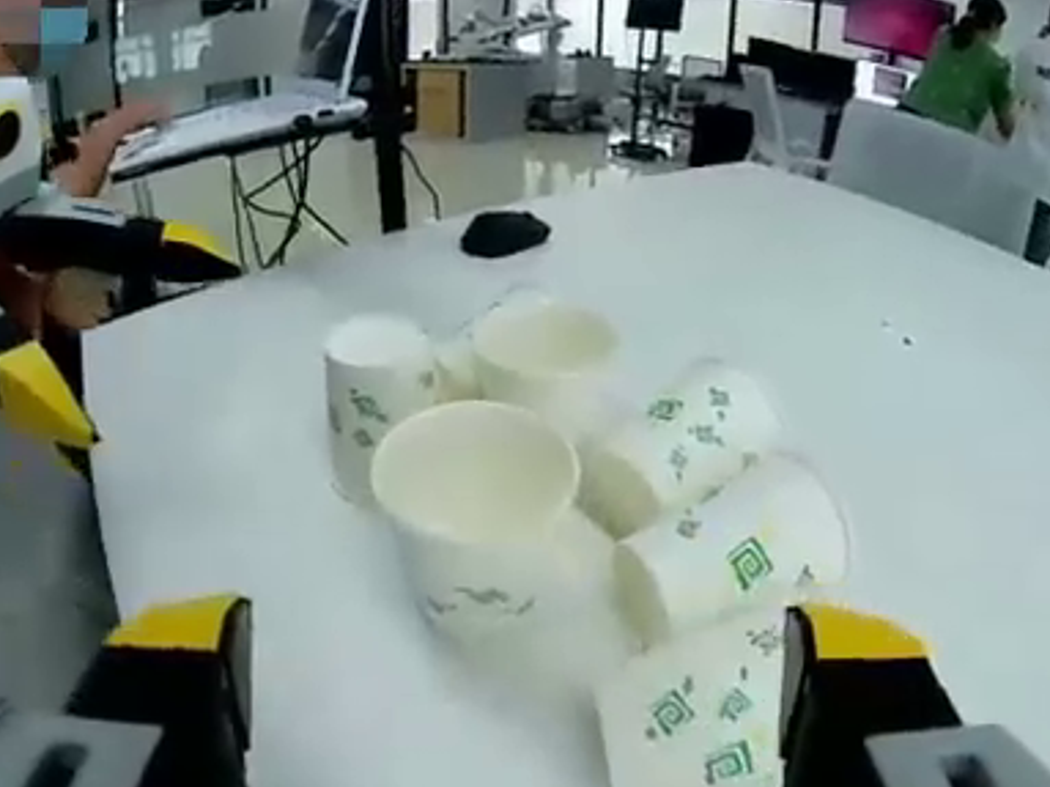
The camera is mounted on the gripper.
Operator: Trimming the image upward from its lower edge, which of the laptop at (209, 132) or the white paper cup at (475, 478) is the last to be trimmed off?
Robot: the laptop
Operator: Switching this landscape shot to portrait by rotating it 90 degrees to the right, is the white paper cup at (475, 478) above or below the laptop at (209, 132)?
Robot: below
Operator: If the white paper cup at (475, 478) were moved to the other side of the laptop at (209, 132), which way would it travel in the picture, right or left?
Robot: left
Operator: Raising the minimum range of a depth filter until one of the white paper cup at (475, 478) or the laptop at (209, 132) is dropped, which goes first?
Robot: the white paper cup
